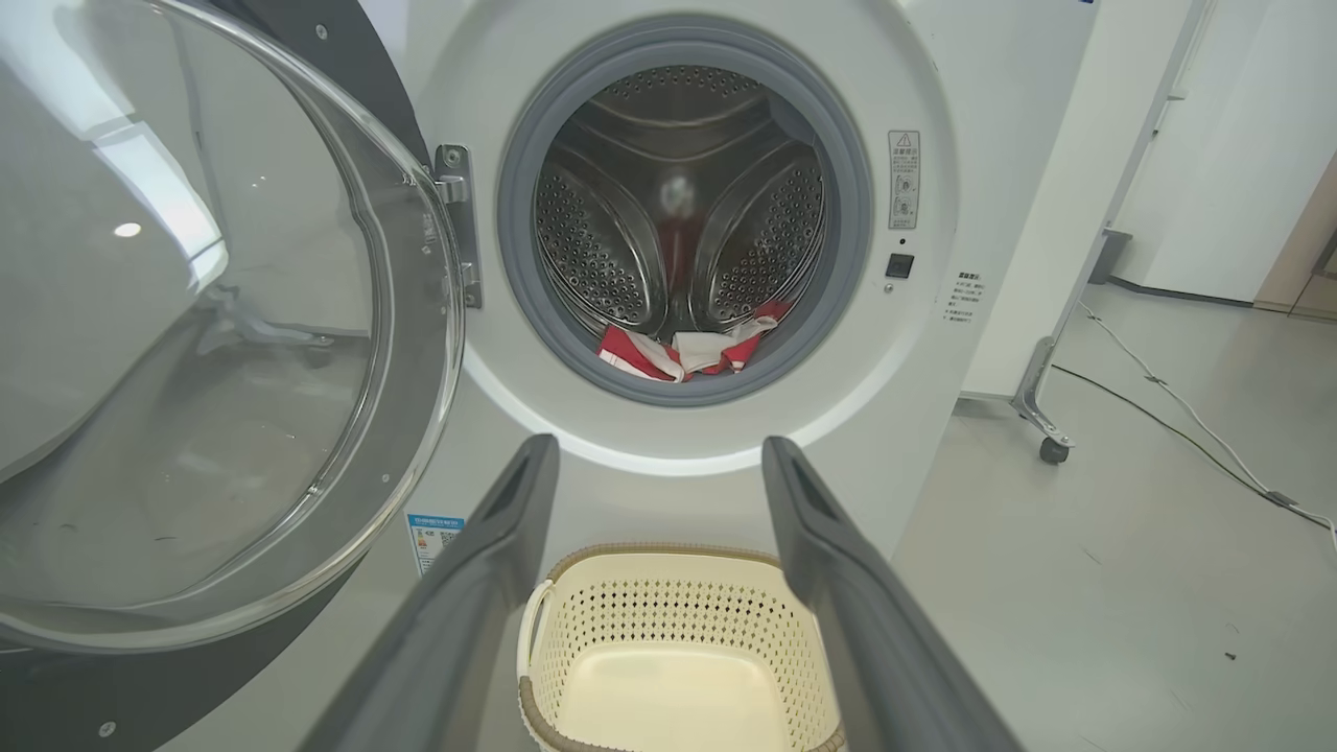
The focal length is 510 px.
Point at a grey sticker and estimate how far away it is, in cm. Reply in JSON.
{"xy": [902, 139], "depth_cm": 41.5}
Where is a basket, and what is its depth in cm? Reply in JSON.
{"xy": [675, 661], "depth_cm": 61.0}
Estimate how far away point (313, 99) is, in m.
0.26
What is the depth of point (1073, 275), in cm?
107.2
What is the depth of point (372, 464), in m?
0.33
